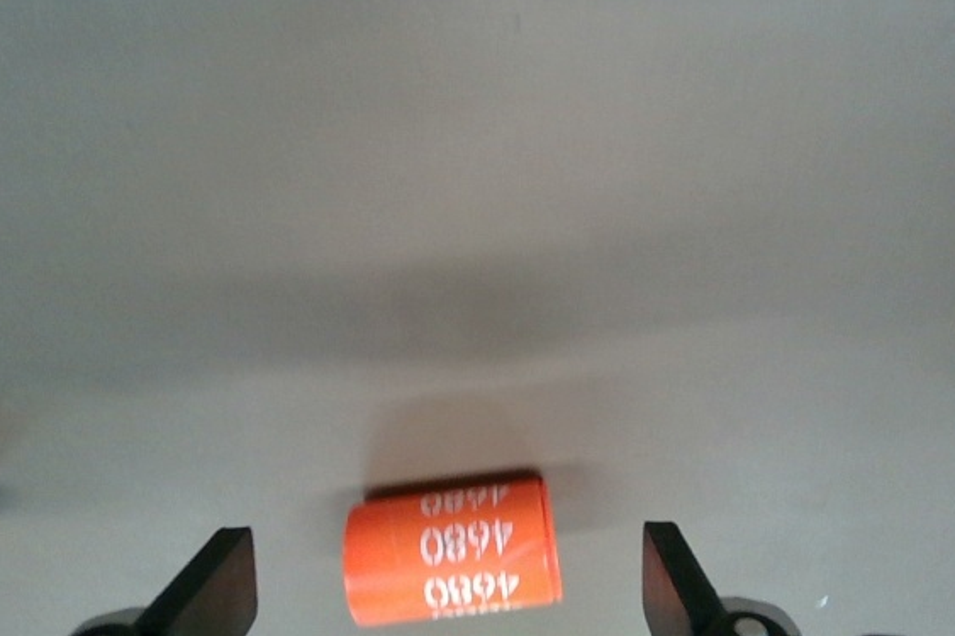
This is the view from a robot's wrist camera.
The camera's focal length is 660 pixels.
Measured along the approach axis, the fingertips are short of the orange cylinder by 74 millimeters.
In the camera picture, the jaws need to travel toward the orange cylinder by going down.
